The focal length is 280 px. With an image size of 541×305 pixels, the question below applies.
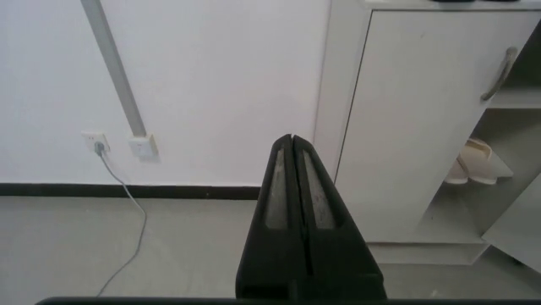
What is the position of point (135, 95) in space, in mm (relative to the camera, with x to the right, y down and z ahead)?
(-343, -156, 712)

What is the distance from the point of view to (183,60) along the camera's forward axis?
0.657 metres

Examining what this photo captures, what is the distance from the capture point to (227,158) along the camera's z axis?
0.841 meters

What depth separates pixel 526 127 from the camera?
0.584m

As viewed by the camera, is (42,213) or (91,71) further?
(42,213)

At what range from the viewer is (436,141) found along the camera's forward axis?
1.639 feet

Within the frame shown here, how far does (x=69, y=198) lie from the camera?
929 mm

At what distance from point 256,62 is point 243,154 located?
28.1 cm

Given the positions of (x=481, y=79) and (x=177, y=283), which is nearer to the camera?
(x=481, y=79)

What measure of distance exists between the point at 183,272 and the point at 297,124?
1.690 feet

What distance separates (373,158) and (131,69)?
0.593 metres

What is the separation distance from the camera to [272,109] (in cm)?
73.6

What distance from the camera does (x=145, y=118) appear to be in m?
0.752

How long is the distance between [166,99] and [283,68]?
1.023 feet

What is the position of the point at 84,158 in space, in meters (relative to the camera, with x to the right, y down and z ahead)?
(-0.563, 0.010, 0.839)

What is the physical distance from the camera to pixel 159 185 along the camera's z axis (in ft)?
2.966

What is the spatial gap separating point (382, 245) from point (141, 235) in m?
0.722

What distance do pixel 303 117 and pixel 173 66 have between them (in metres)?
0.352

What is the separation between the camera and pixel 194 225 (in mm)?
869

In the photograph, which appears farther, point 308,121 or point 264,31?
point 308,121

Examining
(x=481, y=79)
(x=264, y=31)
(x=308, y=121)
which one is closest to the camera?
(x=481, y=79)

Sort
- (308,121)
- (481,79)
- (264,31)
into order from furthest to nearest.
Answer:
(308,121)
(264,31)
(481,79)

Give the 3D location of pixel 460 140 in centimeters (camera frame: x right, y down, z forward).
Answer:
(35.0, -2.8, 50.0)
